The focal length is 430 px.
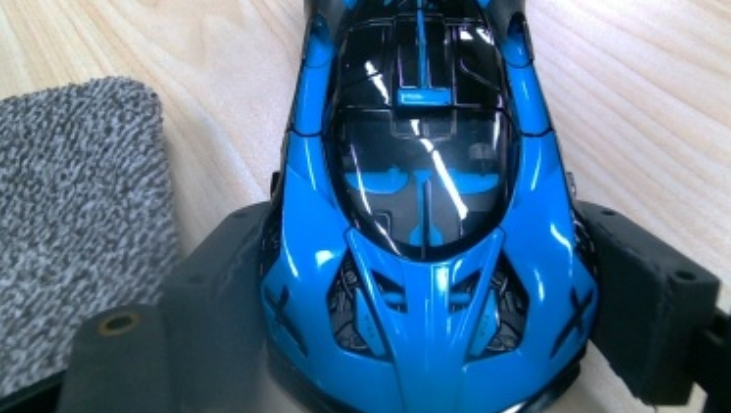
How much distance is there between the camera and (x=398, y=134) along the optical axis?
7.8 cm

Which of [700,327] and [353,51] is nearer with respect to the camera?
[700,327]

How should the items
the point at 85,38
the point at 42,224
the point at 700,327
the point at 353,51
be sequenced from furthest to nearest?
the point at 85,38 > the point at 42,224 > the point at 353,51 > the point at 700,327

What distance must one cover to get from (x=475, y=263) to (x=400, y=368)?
0.068ft

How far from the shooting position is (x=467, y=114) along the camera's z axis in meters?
0.079

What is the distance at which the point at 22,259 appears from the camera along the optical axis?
4.24 inches

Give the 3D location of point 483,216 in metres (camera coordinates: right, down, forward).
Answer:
(0.021, 0.002, 0.074)

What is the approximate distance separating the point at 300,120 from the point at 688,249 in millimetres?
104

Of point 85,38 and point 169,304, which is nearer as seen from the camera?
point 169,304

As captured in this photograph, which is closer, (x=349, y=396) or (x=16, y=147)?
(x=349, y=396)

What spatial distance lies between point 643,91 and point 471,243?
105 millimetres

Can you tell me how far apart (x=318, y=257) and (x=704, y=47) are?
158mm

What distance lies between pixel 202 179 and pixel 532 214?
0.092 metres

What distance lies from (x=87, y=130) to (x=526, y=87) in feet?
0.346

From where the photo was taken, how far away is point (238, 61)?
149 mm

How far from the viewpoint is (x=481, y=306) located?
0.069 meters

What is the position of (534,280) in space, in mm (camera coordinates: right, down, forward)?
(28, 12, 70)

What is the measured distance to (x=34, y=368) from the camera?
0.085 m

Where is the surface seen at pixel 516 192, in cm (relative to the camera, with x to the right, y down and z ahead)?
(2.7, -0.2, 7.6)

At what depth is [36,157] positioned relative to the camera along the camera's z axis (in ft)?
0.372

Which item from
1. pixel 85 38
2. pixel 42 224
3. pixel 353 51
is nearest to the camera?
pixel 353 51

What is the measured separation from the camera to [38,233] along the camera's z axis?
110mm

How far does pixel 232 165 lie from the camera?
126 mm
